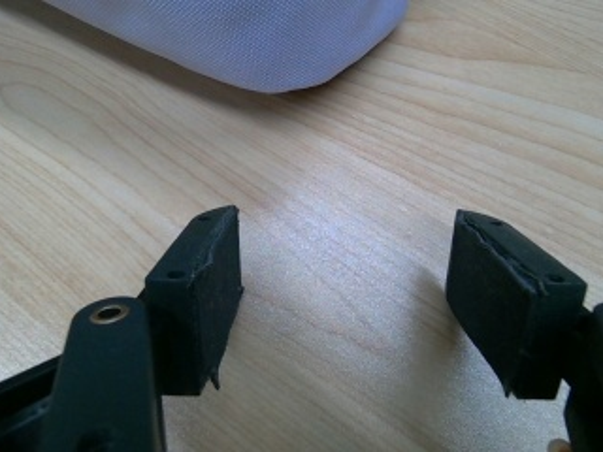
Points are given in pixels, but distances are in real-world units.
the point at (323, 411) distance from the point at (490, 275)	1.9 inches
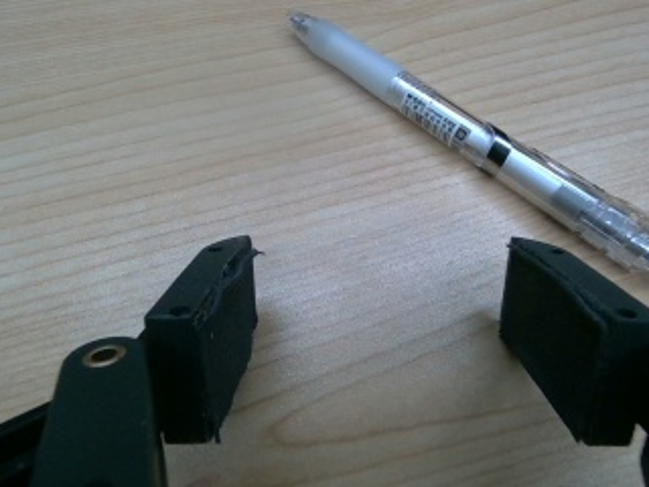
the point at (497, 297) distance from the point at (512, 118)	2.5 inches
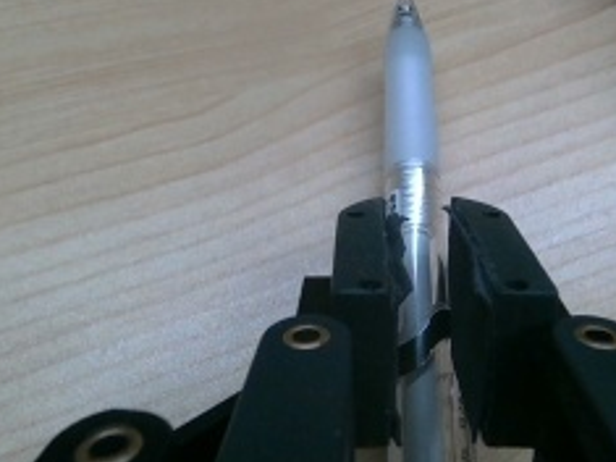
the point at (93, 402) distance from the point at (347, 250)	2.5 inches
